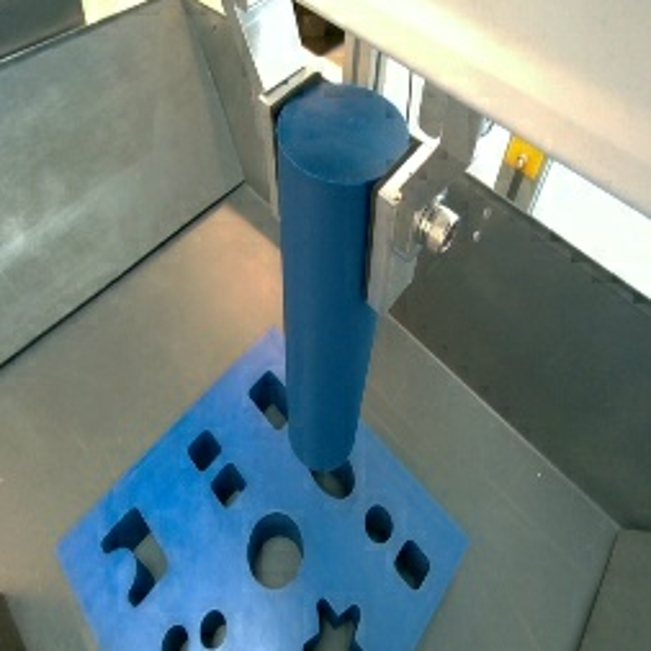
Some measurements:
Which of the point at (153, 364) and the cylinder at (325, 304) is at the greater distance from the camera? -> Comparing how far the point at (153, 364) and the cylinder at (325, 304) are from the camera, the farther is the point at (153, 364).
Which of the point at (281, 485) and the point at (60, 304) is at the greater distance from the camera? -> Comparing how far the point at (281, 485) and the point at (60, 304) are from the camera, the farther is the point at (60, 304).
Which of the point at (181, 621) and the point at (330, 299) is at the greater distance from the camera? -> Comparing how far the point at (181, 621) and the point at (330, 299) are from the camera, the farther is the point at (181, 621).
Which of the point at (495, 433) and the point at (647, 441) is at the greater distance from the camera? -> Comparing how far the point at (495, 433) and the point at (647, 441) are from the camera, the farther is the point at (495, 433).
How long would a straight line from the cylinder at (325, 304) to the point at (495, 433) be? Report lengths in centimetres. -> The real-world distance between the cylinder at (325, 304) and the point at (495, 433) is approximately 34.3 cm.
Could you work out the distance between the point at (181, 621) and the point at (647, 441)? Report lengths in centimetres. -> Straight-line distance, the point at (181, 621) to the point at (647, 441): 37.6 cm.
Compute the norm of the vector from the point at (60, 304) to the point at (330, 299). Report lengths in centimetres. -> Between the point at (60, 304) and the point at (330, 299), the distance is 43.9 cm.
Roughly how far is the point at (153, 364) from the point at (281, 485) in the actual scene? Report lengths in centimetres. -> In the real scene, the point at (153, 364) and the point at (281, 485) are separated by 20.0 cm, point to point.
